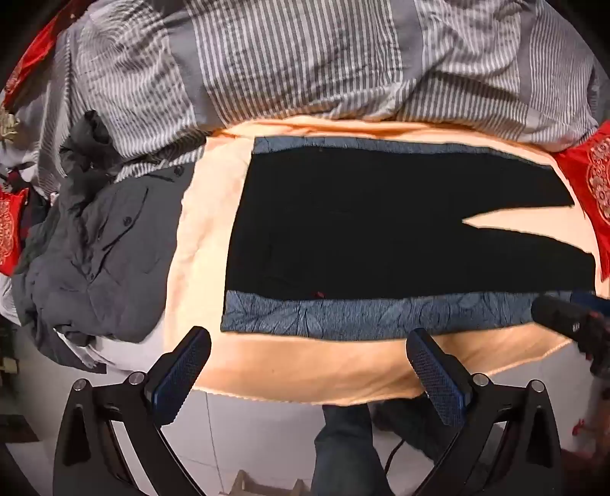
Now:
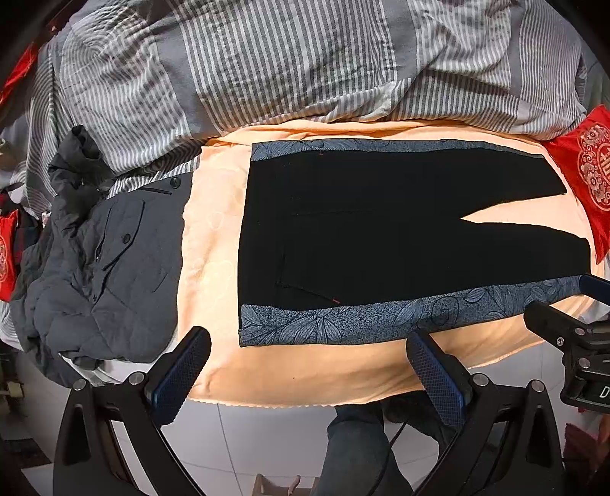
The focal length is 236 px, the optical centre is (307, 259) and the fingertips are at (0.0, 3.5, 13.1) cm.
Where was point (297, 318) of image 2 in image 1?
[280, 308]
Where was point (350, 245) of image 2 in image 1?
[340, 240]
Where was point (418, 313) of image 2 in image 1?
[405, 314]
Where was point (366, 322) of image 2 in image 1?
[349, 318]
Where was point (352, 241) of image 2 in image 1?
[342, 236]
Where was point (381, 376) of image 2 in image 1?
[364, 377]
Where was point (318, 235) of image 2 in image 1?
[309, 227]
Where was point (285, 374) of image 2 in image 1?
[265, 365]
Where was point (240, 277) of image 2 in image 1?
[229, 264]
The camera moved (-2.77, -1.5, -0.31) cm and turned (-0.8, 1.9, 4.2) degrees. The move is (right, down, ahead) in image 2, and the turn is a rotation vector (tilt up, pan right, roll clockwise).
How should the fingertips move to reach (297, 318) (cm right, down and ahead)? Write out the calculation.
Same point in image 1: (280, 308)
Lens distortion: small
Corrected for the turn = (280, 308) rotated by (0.8, -1.9, -4.2) degrees = (276, 307)
Parallax in x = 276 − 297 = -21 px
Pixels from centre = 276 − 307 = -31 px
Depth = (focal length × move right − pixels from centre × move ahead) ÷ parallax = (236 × (-2.77) − (-31) × (-0.31)) ÷ (-21) = (-653.72 − 9.61) ÷ (-21) = -663.33 ÷ (-21) = 31.6 cm
Right of the camera ≈ -1.3 cm
Down from the camera ≈ 8.1 cm
Offset = (right, down, depth) − fingertips = (-1.3, 8.1, 31.6) − (0.0, 3.5, 13.1) = (-1.3, 4.6, 18.5) cm
Would closing now pinch that exact spot? no
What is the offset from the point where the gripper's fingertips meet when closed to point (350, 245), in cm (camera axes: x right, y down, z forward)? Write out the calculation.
Same point in image 1: (340, 240)
Lens distortion: small
Corrected for the turn = (340, 240) rotated by (0.8, -1.9, -4.2) degrees = (331, 235)
Parallax in x = 331 − 350 = -19 px
Pixels from centre = 331 − 307 = 24 px
Depth = (focal length × move right − pixels from centre × move ahead) ÷ parallax = (236 × (-2.77) − 24 × (-0.31)) ÷ (-19) = (-653.72 − (-7.44)) ÷ (-19) = -646.28 ÷ (-19) = 34.0 cm
Right of the camera ≈ 6.4 cm
Down from the camera ≈ -2.0 cm
Offset = (right, down, depth) − fingertips = (6.4, -2.0, 34.0) − (0.0, 3.5, 13.1) = (6.4, -5.5, 20.9) cm
Would closing now pinch that exact spot? no
